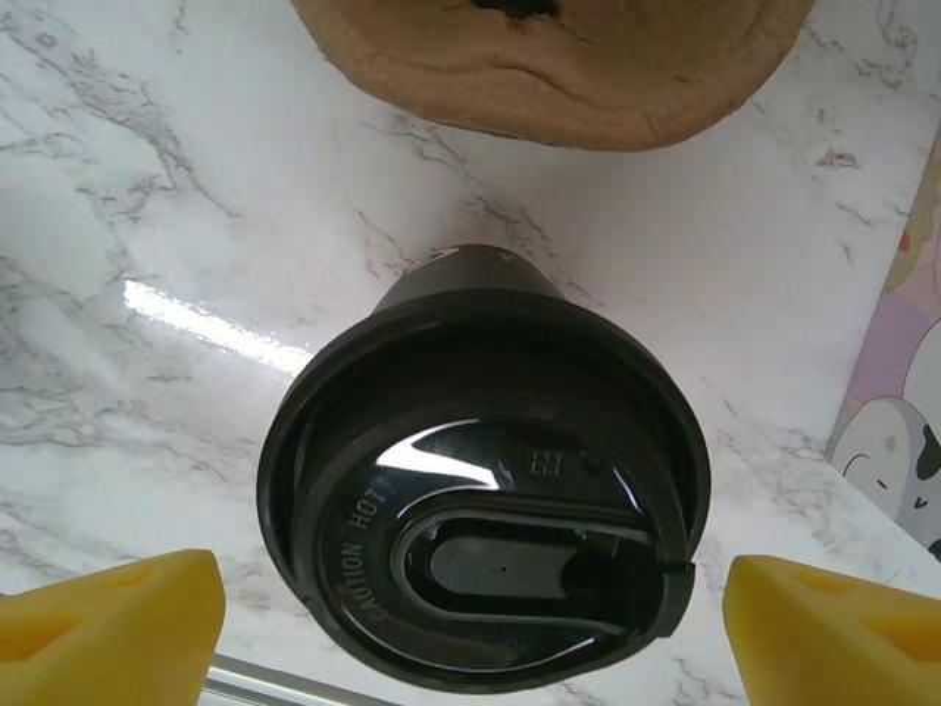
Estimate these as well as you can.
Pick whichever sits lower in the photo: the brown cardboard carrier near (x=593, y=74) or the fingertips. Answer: The fingertips
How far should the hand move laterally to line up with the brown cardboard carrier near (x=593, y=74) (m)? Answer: Right: 0.024m
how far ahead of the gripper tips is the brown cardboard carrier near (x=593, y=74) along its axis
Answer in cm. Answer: 6.3cm
